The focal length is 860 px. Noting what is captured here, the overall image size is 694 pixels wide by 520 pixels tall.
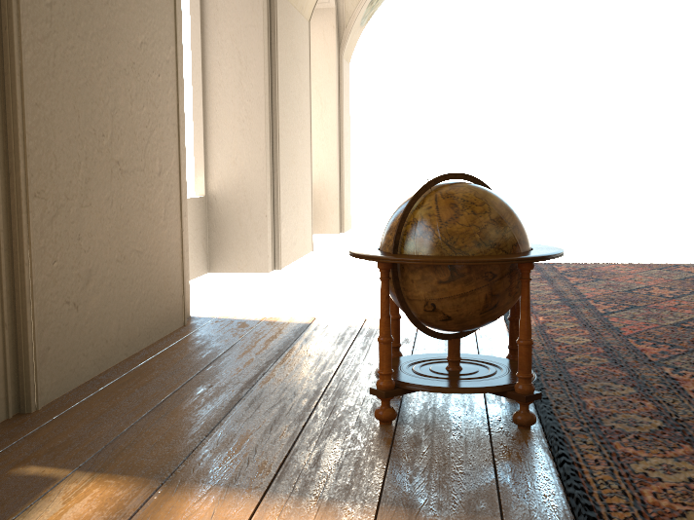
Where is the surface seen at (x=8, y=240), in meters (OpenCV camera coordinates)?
(-2.06, -0.12, 5.14)

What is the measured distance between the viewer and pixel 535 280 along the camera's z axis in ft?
36.9

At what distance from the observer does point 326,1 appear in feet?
64.9

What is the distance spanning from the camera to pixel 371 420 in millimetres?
5114

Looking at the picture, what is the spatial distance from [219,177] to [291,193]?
1.70m

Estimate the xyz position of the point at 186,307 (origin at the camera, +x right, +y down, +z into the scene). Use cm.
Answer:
(-158, 46, 840)

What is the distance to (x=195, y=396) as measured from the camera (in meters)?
5.63

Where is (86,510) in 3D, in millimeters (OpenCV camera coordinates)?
(-1139, 1094, 3713)

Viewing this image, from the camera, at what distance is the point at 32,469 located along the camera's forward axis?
13.9ft

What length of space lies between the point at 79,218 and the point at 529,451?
11.1 feet

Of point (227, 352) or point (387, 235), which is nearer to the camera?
point (387, 235)

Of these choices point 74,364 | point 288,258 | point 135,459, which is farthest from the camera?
point 288,258

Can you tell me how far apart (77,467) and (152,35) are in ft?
14.3

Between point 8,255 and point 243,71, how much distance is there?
773 cm

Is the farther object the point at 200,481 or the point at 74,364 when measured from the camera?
the point at 74,364

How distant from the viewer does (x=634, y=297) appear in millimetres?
9731

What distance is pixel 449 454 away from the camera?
176 inches

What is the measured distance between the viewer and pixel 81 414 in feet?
17.1

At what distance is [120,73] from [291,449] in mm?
3554

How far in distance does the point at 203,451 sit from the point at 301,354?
2442 mm

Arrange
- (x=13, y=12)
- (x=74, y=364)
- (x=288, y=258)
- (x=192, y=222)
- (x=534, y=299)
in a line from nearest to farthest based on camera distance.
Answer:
(x=13, y=12)
(x=74, y=364)
(x=534, y=299)
(x=192, y=222)
(x=288, y=258)

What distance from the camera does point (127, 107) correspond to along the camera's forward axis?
6.84 m

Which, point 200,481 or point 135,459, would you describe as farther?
point 135,459
